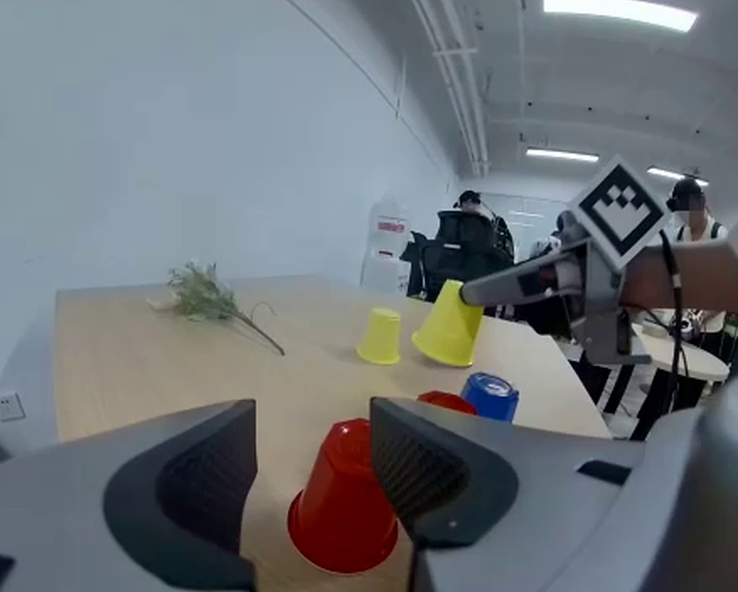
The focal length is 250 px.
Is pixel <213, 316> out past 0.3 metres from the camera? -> Yes
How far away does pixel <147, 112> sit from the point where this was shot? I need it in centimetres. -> 46.9 centimetres
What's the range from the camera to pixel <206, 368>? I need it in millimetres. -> 283 millimetres
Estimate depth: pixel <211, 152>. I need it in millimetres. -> 713 millimetres
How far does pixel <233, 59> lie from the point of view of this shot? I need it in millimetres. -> 648 millimetres
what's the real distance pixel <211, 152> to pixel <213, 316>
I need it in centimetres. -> 67.2 centimetres
